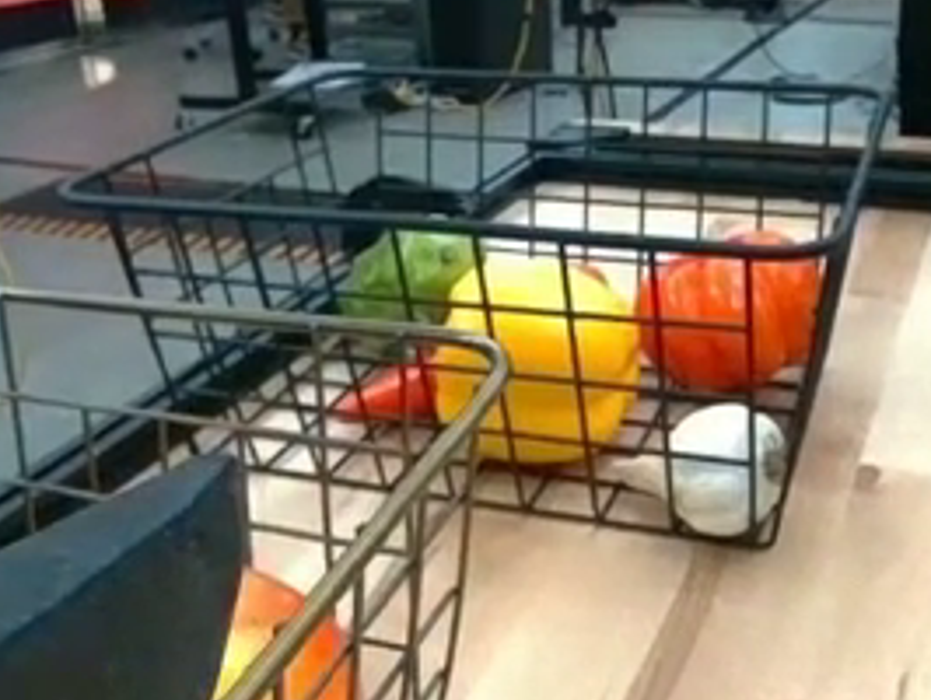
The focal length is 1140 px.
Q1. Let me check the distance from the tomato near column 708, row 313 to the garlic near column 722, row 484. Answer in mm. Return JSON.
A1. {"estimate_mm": 99}

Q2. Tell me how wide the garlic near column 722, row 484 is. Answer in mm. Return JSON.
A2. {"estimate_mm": 46}

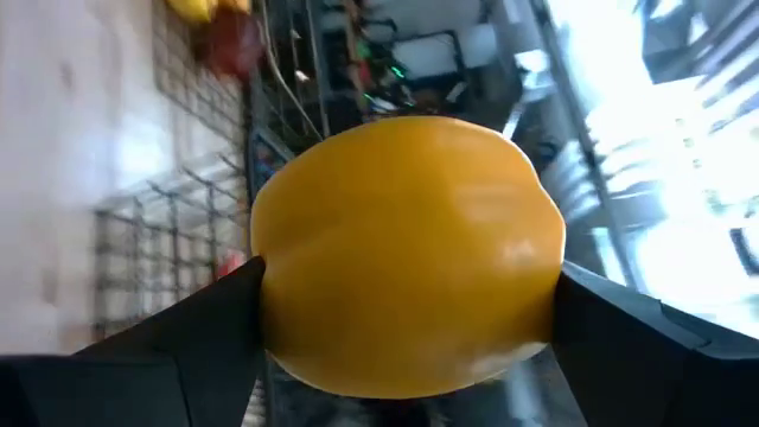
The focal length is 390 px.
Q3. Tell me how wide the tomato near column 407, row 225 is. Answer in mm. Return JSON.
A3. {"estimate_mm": 71}

